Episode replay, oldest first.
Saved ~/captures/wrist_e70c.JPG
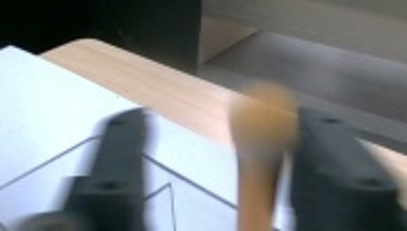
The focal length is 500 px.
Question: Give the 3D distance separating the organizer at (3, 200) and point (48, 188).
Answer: About 18mm.

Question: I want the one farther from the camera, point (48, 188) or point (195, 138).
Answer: Point (195, 138).

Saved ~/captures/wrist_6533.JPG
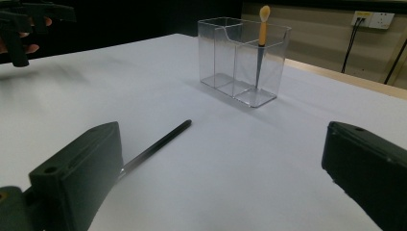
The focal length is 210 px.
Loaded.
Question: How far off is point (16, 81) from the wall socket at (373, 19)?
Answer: About 1518mm.

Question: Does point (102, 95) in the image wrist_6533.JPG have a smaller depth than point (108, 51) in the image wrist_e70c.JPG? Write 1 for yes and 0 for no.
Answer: 1

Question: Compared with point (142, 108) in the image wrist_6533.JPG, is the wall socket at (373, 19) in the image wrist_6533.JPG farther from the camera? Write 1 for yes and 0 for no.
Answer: 1

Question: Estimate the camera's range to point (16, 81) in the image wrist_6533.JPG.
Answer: About 389mm.

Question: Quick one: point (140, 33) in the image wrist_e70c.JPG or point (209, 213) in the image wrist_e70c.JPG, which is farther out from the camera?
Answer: Point (140, 33) in the image wrist_e70c.JPG.

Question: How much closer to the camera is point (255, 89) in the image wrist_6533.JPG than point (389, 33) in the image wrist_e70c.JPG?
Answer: 1121mm.

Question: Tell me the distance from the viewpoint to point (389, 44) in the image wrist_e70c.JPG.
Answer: About 1411mm.

